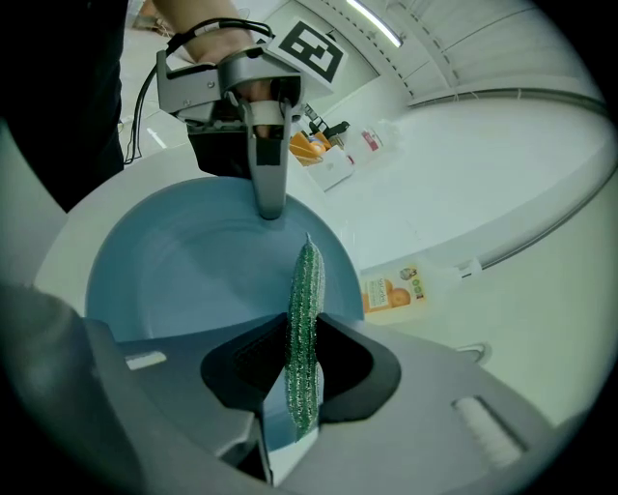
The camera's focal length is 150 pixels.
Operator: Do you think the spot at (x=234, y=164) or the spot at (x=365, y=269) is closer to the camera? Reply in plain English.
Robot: Between the spot at (x=234, y=164) and the spot at (x=365, y=269), the one closer to the camera is the spot at (x=234, y=164).
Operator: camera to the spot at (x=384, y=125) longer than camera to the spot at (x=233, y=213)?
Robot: yes
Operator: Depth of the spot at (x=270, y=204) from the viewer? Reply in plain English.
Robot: The spot at (x=270, y=204) appears at a camera distance of 12.9 cm.
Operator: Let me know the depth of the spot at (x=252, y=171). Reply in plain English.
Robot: The z-distance from the camera to the spot at (x=252, y=171) is 10.7 cm.
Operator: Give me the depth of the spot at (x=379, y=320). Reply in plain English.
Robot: Relative to the camera, the spot at (x=379, y=320) sits at a depth of 22.9 cm.
